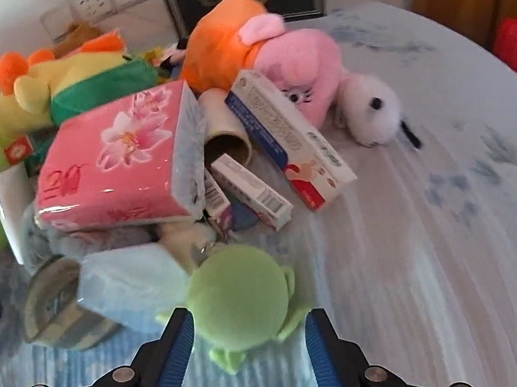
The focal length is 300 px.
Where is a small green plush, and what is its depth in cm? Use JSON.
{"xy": [238, 297], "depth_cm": 16.0}
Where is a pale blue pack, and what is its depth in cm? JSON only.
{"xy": [130, 282], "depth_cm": 17.1}
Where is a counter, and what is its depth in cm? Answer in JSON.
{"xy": [477, 245], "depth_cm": 19.6}
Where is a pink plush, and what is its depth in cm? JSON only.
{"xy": [300, 64], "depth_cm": 21.9}
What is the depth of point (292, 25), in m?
0.438
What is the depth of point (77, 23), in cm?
44.8
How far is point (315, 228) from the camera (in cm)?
23.3
